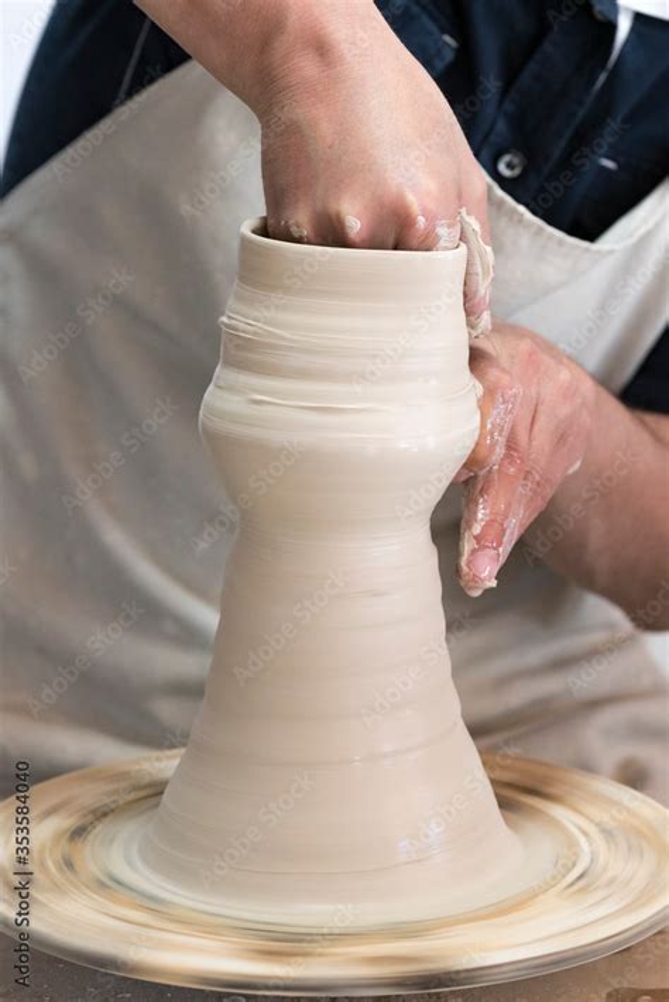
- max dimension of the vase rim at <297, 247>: 9.3 cm
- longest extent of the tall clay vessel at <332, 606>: 28.0 cm
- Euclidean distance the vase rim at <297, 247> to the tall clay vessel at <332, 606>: 15.0 cm
